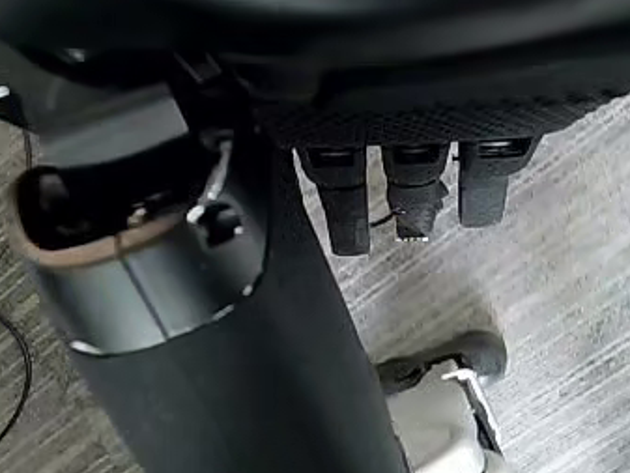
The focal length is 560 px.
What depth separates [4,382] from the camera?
706 millimetres

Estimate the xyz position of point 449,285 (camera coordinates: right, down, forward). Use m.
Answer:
(0.145, 0.053, 0.605)

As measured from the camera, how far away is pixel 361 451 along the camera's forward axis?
0.095 metres

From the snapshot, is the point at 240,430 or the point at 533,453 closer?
the point at 240,430

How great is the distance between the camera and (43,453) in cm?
69.6

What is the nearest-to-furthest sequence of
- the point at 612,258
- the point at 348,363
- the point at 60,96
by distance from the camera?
1. the point at 60,96
2. the point at 348,363
3. the point at 612,258

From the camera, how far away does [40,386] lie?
2.289 ft

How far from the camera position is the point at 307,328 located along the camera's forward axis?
8.4 centimetres

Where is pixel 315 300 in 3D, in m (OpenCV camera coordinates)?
(0.000, 0.010, 0.085)

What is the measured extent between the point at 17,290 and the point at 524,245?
595 millimetres

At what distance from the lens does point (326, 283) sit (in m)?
0.088

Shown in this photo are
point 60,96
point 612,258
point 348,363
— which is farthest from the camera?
point 612,258

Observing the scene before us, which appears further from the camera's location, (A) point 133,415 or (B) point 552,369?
(B) point 552,369

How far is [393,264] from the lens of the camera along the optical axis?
61.5cm

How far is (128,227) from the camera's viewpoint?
0.230 ft

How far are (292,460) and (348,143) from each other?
0.050m

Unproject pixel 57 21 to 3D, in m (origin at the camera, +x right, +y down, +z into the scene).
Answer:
(-0.025, -0.021, 0.059)

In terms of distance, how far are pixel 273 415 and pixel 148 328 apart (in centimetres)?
2.4

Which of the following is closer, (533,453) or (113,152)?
(113,152)

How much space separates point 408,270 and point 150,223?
0.558 metres

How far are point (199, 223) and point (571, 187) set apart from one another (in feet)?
1.935

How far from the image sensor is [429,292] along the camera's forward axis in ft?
1.996

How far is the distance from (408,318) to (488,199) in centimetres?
49.3
